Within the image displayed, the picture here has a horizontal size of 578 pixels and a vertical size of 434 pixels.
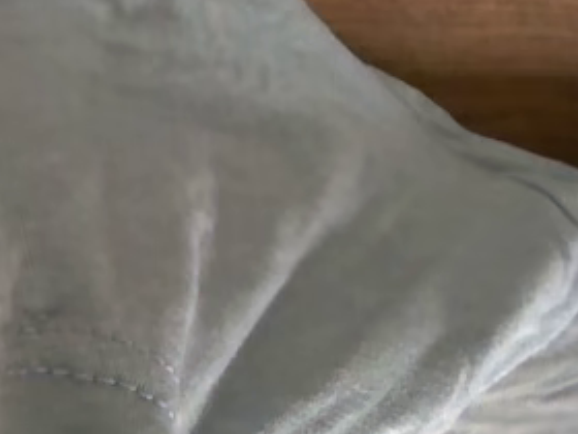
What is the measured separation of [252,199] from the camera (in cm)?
19.2

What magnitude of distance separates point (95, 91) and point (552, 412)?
8.59 inches

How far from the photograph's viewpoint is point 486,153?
0.24 m

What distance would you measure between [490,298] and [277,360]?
75 millimetres

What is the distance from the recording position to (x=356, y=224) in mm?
213

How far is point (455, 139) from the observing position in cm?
23.2

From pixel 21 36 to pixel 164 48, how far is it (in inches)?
1.54

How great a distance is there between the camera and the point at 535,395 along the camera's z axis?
278 millimetres

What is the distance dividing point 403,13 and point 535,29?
4.6cm

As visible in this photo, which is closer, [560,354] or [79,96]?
[79,96]

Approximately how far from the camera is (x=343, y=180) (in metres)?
0.21

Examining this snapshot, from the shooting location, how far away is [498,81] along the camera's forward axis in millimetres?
232

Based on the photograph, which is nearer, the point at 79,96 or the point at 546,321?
the point at 79,96

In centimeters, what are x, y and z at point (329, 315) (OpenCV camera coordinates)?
(1.1, 2.9, 20.5)

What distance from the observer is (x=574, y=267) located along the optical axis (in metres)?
0.24

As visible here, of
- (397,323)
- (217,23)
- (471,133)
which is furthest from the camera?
(471,133)

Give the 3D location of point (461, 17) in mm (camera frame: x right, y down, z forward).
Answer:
(51, -60, 221)

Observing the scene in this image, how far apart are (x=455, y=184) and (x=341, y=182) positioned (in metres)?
0.04

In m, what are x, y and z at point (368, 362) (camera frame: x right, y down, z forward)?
(0.023, 0.044, 0.207)

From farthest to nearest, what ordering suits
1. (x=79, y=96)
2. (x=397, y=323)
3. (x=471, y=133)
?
(x=471, y=133), (x=397, y=323), (x=79, y=96)

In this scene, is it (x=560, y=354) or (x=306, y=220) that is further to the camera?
(x=560, y=354)

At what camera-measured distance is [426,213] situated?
0.735ft

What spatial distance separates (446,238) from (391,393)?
5.2 cm
